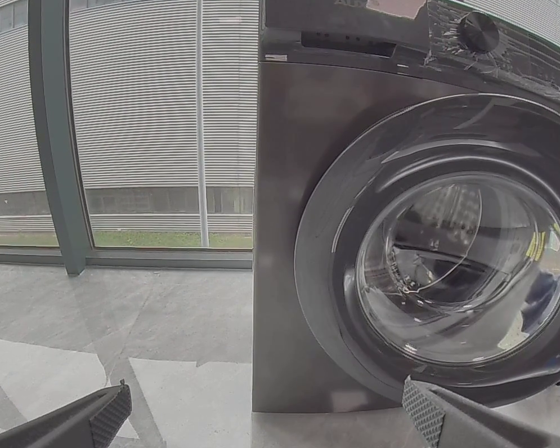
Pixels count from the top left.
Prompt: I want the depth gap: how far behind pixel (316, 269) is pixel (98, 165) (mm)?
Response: 663 millimeters

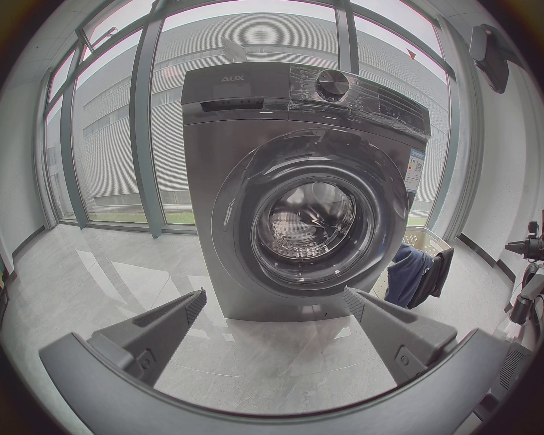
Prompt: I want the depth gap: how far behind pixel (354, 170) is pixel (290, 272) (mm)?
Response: 168 millimeters

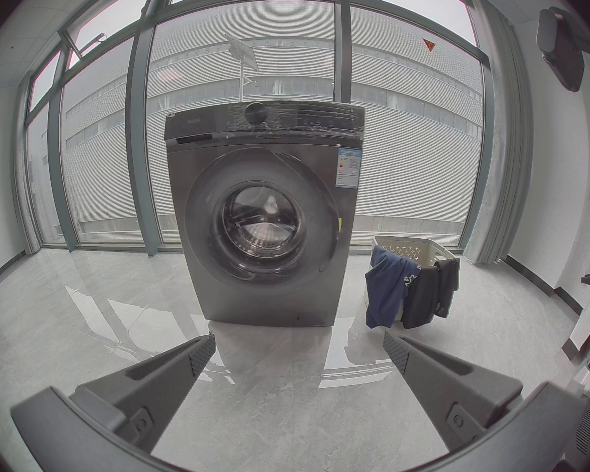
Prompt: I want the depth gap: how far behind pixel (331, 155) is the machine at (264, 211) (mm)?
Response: 78 millimeters

